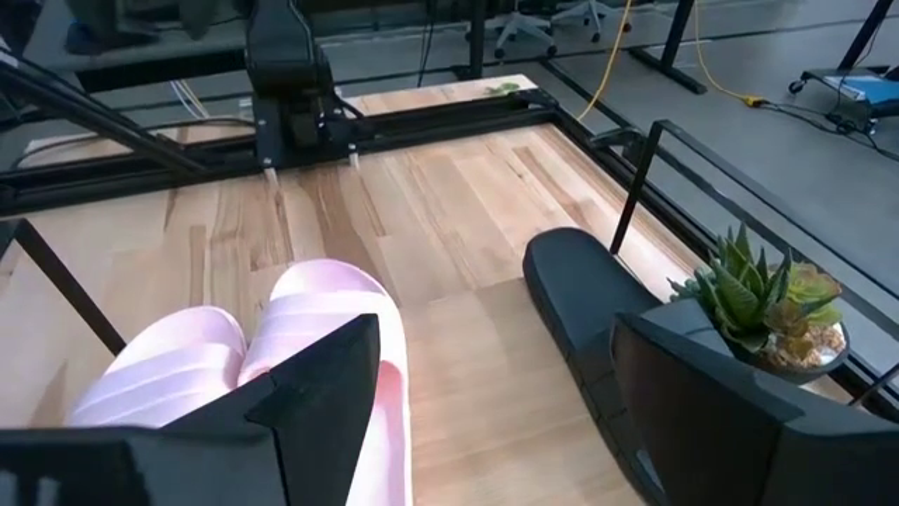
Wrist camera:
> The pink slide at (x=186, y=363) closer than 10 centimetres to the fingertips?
no
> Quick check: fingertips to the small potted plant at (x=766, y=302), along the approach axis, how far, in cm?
18.6
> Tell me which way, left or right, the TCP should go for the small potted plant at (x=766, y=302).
right
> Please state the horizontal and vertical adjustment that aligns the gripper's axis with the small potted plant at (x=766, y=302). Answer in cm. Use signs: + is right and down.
20.2, 8.6
